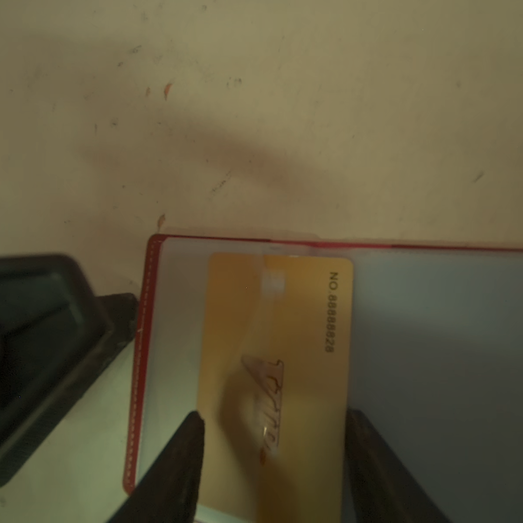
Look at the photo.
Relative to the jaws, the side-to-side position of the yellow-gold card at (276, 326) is 0.003 meters to the right.
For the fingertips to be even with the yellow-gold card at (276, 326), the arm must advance 0.019 meters.
